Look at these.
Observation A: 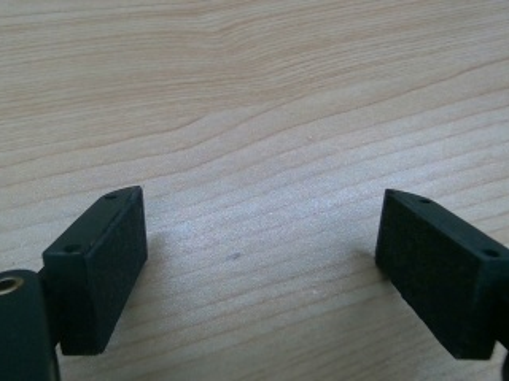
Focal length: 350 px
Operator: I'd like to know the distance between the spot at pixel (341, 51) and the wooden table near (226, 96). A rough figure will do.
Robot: About 6 centimeters.
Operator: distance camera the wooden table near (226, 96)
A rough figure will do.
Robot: About 14 centimeters.
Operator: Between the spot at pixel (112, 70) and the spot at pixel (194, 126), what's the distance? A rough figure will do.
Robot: About 5 centimeters.
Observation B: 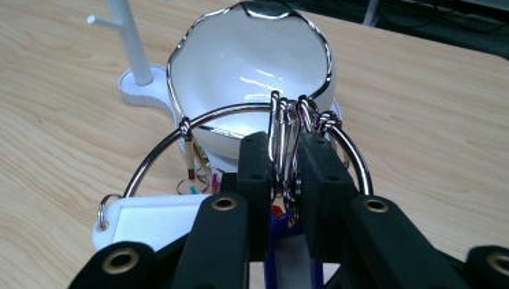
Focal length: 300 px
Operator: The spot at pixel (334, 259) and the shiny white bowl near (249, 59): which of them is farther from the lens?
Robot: The shiny white bowl near (249, 59).
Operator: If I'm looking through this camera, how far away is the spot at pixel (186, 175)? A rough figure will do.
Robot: About 28 centimeters.
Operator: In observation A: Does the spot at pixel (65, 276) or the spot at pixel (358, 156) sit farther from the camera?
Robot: The spot at pixel (358, 156).
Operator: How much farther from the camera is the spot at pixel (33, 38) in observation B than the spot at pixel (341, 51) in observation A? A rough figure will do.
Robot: 28 centimeters.
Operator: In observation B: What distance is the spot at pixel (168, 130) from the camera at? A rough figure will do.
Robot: About 31 centimeters.
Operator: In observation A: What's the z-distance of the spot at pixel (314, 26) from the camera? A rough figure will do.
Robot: About 16 centimeters.
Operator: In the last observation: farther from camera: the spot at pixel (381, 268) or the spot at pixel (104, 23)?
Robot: The spot at pixel (104, 23).
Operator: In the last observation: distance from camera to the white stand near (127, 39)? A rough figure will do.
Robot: About 30 centimeters.
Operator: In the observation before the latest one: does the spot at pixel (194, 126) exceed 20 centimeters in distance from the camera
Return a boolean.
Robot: False
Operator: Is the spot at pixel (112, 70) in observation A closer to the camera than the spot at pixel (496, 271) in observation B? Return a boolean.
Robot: False
